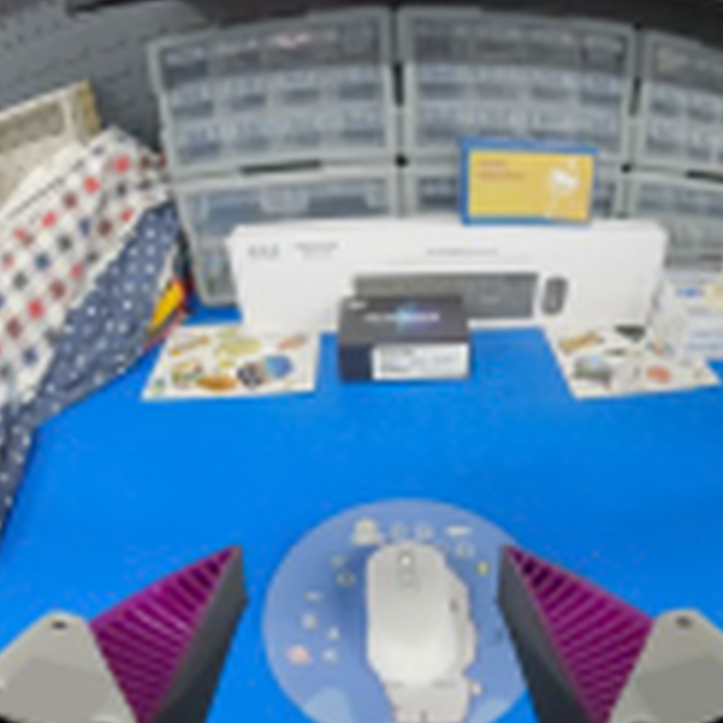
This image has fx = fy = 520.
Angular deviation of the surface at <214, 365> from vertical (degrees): 89
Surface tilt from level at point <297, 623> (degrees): 0
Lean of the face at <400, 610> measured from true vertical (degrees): 79
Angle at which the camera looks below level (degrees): 38
